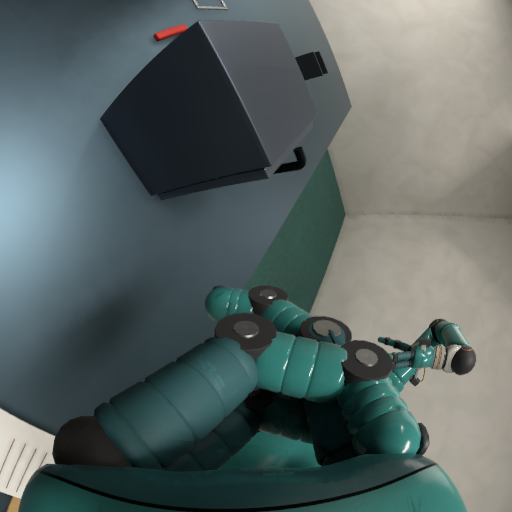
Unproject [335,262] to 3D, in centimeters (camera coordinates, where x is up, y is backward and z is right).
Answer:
(-9.1, -323.9, 110.8)

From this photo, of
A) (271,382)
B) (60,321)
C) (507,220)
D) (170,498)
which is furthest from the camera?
(507,220)

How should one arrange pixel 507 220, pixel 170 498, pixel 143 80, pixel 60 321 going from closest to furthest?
pixel 170 498
pixel 143 80
pixel 60 321
pixel 507 220

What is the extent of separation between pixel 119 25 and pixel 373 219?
12.779 ft

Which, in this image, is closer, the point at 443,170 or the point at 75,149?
the point at 75,149

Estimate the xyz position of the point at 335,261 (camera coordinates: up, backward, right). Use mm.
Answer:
(-77, -3252, 1113)

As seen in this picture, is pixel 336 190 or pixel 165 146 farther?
pixel 336 190

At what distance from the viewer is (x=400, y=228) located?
312.0 cm

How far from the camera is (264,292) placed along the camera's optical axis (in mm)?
109

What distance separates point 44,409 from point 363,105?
11.466ft

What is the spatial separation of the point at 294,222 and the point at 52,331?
230.2 cm

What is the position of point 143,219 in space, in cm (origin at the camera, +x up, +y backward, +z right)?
(6.0, -36.1, -18.3)

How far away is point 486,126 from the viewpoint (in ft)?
5.411

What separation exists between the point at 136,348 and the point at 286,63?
486mm

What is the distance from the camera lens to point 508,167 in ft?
5.751

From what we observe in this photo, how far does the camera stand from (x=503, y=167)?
5.930 feet

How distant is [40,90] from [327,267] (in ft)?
10.963

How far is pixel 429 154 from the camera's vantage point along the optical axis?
240.1cm

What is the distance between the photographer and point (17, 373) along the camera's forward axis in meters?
0.186

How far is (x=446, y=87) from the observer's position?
1662 mm

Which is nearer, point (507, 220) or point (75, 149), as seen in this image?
point (75, 149)

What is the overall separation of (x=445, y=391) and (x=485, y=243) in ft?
6.835

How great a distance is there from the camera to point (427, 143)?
2.315 meters
